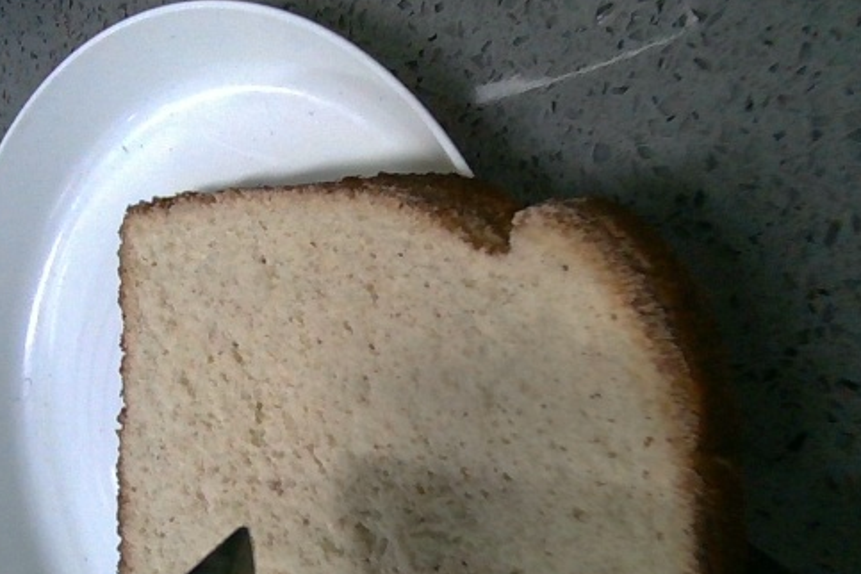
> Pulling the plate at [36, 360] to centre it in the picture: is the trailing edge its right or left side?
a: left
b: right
a
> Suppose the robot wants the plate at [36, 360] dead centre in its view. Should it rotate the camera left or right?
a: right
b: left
b
